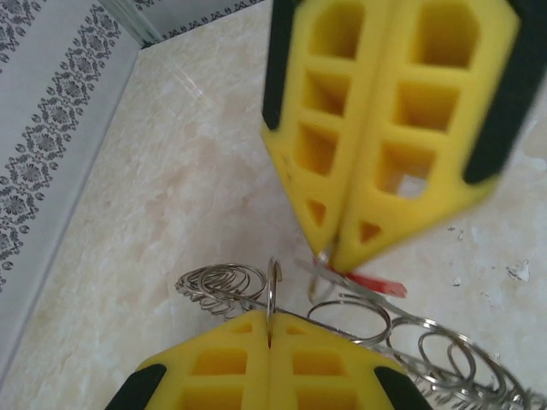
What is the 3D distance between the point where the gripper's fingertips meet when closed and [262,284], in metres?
0.25

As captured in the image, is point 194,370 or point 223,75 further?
point 223,75

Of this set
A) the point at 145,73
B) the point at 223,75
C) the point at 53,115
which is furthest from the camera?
the point at 145,73

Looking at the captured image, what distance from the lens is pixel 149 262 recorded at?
1.409ft

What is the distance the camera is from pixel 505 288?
0.803ft

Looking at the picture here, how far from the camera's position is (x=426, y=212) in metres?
0.06

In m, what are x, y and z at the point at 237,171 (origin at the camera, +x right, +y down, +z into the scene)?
(-0.039, -0.046, 0.426)

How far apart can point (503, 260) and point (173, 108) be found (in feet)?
1.63

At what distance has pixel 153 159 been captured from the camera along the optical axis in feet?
1.71

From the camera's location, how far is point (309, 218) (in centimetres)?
7.9

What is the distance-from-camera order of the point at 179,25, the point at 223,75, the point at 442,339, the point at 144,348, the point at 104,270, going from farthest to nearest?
the point at 179,25
the point at 223,75
the point at 104,270
the point at 144,348
the point at 442,339

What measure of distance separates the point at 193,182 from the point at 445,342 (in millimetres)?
340

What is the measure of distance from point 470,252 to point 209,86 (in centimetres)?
43.4

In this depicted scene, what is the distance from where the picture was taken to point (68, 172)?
1.973 feet

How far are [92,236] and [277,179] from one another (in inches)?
12.33

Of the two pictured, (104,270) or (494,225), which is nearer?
(494,225)

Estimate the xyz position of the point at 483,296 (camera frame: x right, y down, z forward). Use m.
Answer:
(0.161, 0.067, 0.249)

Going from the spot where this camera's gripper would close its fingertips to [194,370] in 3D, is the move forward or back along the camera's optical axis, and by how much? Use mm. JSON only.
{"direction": "back", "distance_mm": 29}

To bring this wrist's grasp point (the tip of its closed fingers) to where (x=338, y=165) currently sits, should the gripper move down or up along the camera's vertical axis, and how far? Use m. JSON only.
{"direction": "up", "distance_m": 0.043}

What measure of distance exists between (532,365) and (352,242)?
23.5 cm

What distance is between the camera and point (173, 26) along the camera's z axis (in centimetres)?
73.8

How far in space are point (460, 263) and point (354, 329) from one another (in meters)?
0.10

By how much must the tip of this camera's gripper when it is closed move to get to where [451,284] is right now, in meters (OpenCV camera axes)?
(0.144, 0.026, 0.168)

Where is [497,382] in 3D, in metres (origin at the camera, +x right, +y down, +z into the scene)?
(0.162, 0.123, 0.234)

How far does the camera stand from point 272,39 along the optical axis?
0.07m

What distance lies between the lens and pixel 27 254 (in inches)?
21.05

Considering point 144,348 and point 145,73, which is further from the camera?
point 145,73
